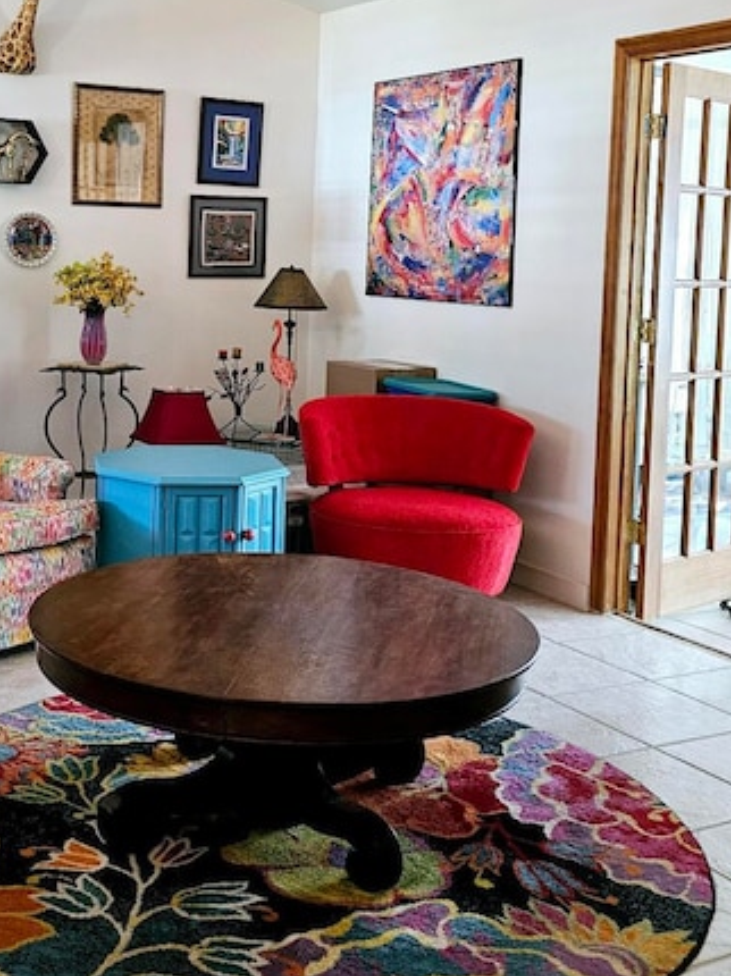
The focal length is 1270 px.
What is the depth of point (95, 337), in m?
5.672
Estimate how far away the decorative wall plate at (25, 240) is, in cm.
585.5
